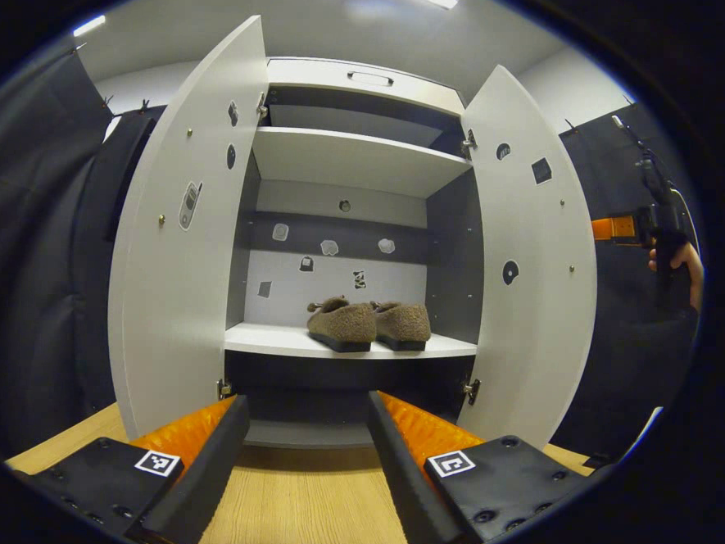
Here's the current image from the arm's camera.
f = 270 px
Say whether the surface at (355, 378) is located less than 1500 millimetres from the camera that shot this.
Yes
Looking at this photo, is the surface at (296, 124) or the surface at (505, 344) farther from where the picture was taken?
surface at (296, 124)
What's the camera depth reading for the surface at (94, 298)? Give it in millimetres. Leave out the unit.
567
